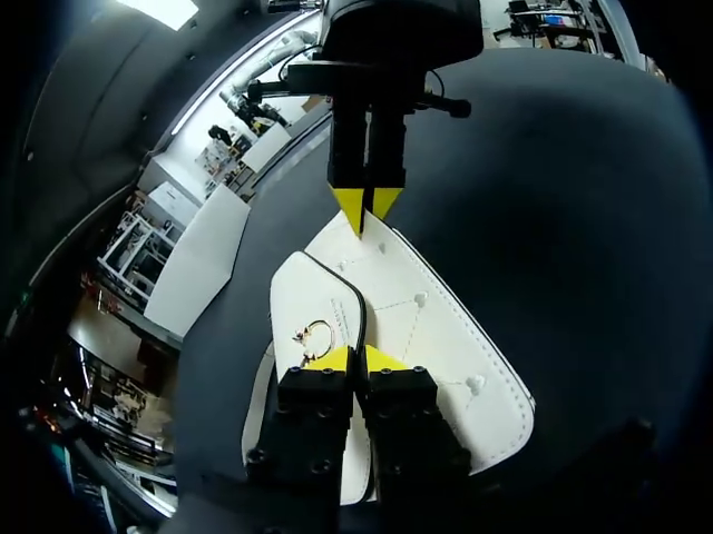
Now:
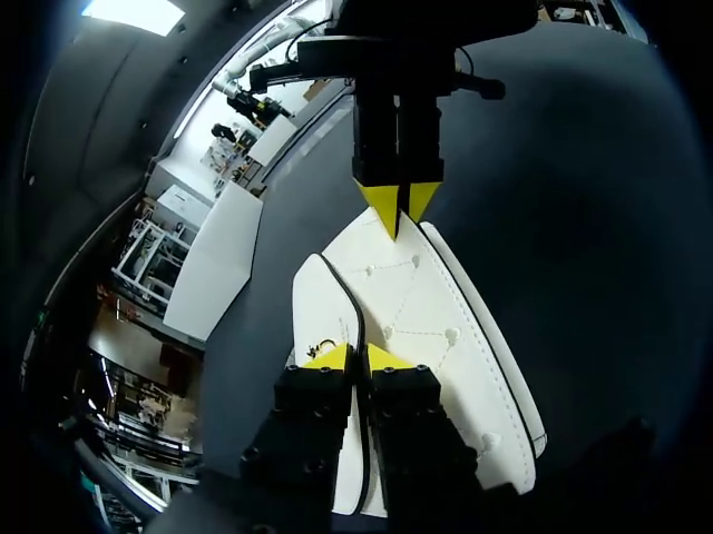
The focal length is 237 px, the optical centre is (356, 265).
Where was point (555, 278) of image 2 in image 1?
[516, 286]
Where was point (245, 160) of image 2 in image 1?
[238, 165]
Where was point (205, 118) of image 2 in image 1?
[204, 118]
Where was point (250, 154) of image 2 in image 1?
[243, 159]
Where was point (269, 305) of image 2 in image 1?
[246, 305]
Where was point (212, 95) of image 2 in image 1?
[213, 95]
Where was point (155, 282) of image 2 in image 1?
[138, 277]
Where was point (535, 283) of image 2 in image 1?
[496, 290]
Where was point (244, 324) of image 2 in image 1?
[222, 322]
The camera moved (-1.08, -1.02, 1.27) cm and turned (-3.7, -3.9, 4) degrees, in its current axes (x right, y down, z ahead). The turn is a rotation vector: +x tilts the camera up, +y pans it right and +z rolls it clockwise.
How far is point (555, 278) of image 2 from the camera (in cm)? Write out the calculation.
In image 1: (516, 286)
Lens distortion: too large to triangulate
Estimated depth ≈ 11.0 cm
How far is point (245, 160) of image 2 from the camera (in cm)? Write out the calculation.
In image 1: (238, 165)
Lens distortion: too large to triangulate
Estimated depth ≈ 478.4 cm
